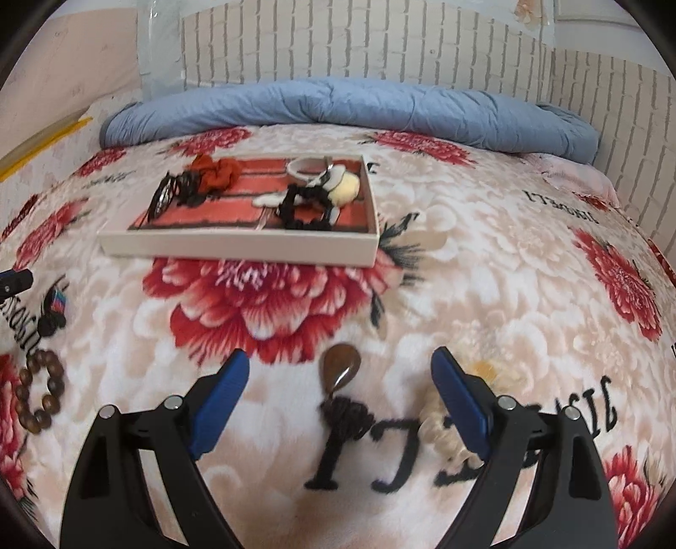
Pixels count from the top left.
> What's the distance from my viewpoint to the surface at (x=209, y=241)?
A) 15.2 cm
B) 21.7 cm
B)
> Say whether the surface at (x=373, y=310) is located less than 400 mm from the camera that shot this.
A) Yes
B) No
A)
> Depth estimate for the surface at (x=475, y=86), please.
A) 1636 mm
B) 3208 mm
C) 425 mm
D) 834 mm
D)
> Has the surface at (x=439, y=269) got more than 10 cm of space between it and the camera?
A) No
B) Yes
B)
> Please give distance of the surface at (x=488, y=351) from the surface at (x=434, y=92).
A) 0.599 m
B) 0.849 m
B)
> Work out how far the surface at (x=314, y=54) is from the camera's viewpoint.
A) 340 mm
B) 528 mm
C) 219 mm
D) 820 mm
D)
